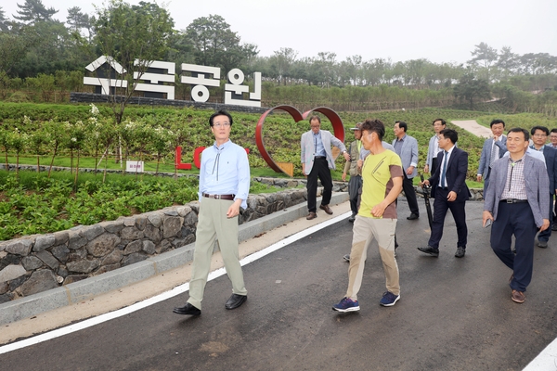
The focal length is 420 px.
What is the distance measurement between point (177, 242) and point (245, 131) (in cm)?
1593

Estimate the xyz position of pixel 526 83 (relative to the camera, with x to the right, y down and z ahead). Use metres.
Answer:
(39.86, -16.46, 66.94)

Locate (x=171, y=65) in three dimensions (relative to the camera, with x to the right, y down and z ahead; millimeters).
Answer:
(-7267, -8148, 28266)

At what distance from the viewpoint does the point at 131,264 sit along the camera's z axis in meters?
5.03

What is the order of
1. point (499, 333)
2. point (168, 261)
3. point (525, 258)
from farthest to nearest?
point (168, 261)
point (525, 258)
point (499, 333)

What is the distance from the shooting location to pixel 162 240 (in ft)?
18.1

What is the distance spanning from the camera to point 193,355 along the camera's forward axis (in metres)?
3.29

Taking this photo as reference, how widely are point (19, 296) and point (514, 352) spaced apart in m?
4.52

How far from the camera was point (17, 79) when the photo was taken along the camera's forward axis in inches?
1204

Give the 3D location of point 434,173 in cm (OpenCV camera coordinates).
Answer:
(226, -17, 602)

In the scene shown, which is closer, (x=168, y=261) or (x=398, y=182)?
(x=398, y=182)

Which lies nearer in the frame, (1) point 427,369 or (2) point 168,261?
(1) point 427,369

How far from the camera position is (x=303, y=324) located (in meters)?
3.82

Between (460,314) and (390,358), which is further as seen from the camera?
(460,314)

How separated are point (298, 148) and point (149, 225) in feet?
42.1

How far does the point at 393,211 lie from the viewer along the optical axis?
4113 mm

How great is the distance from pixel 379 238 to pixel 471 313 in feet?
3.82

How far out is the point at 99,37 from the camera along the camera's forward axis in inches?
685

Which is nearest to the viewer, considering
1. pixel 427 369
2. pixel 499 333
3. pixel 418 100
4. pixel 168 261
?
pixel 427 369

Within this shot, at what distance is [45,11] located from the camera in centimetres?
7981

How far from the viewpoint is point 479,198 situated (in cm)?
1152

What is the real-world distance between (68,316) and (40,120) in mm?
21153

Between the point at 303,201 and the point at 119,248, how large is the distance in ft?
14.1
